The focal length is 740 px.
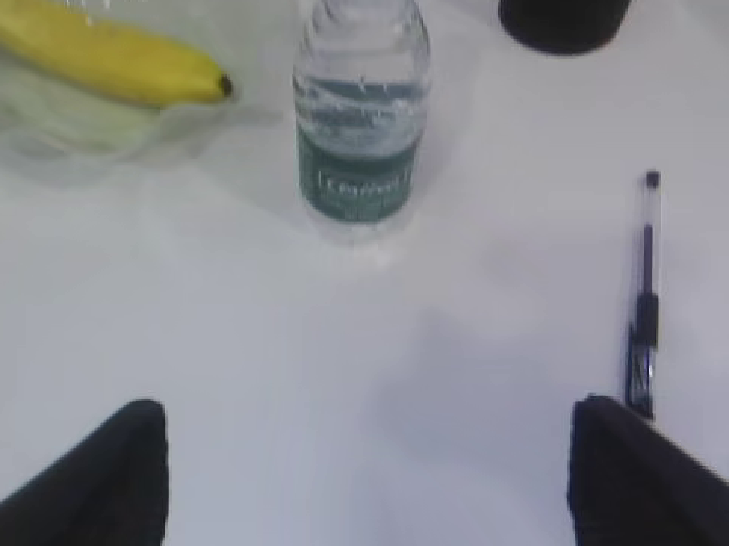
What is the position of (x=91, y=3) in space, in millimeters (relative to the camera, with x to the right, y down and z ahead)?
(-174, -172, 472)

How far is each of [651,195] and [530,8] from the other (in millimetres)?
138

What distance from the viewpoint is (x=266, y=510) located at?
0.33 metres

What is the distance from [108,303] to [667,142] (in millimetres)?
326

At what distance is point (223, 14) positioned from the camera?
0.46m

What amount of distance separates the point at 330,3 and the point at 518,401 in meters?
0.20

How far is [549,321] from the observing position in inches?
14.86

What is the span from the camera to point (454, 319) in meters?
0.38

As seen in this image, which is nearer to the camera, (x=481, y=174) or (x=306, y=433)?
(x=306, y=433)

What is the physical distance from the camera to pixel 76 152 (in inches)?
16.47

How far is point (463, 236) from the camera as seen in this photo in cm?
40.2

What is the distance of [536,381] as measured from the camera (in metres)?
0.36

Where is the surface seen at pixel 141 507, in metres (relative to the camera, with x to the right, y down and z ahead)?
(-0.032, 0.033, 0.107)

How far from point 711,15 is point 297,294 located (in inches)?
13.35

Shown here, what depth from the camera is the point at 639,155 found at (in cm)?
43.3

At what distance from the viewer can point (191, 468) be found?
33.6cm

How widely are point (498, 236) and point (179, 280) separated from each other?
0.560ft

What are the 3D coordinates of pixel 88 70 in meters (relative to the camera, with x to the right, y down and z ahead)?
(-0.156, -0.114, 0.417)

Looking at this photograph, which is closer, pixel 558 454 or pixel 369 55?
pixel 369 55

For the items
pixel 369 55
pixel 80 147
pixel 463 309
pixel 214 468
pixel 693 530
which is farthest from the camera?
pixel 80 147

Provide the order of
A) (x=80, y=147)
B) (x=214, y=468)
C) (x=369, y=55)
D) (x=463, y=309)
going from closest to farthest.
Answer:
1. (x=369, y=55)
2. (x=214, y=468)
3. (x=463, y=309)
4. (x=80, y=147)

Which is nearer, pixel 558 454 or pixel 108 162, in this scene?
pixel 558 454
